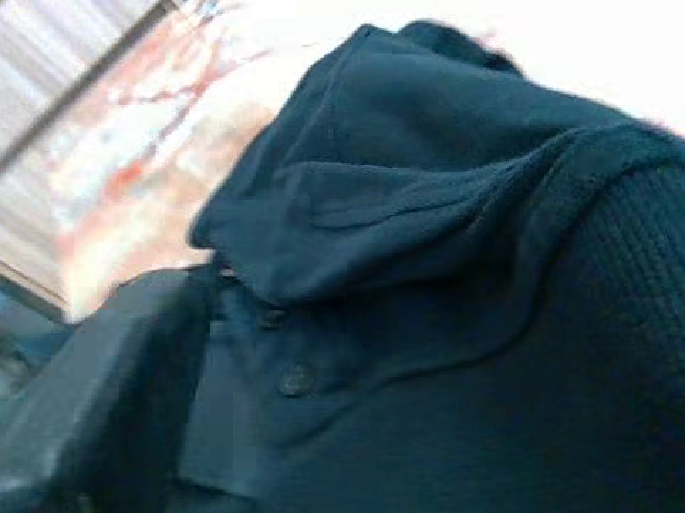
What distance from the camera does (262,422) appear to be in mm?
155

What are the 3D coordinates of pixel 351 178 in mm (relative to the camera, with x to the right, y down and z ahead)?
(3, -21, 156)

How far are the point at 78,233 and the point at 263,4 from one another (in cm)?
27.3

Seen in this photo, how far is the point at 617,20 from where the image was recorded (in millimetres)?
239

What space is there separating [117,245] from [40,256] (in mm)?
703

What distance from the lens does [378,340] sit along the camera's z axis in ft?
0.47

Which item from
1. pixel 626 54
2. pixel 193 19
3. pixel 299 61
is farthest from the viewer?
pixel 193 19

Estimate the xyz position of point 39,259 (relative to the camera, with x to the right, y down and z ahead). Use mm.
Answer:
(-538, 6, 1030)

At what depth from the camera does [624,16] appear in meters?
0.24

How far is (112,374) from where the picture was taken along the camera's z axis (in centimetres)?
6.5

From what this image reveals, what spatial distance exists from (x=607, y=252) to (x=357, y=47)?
0.16 m

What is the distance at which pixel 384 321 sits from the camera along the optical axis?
14.4 centimetres

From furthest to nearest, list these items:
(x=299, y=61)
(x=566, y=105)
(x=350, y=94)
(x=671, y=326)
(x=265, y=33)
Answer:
(x=265, y=33) > (x=299, y=61) > (x=350, y=94) > (x=566, y=105) > (x=671, y=326)

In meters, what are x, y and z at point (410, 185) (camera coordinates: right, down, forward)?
(0.016, -0.016, 0.133)

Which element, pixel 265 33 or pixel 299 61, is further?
pixel 265 33

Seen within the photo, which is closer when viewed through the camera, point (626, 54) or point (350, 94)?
point (350, 94)

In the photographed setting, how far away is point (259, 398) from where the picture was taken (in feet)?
0.53

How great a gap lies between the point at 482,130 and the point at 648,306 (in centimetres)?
6.6

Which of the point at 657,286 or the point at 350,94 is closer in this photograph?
the point at 657,286

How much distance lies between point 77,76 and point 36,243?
0.30 metres

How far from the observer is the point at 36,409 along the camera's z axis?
6.0 centimetres

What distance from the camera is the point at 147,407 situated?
7.0 centimetres

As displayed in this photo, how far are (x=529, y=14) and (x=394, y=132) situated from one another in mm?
160
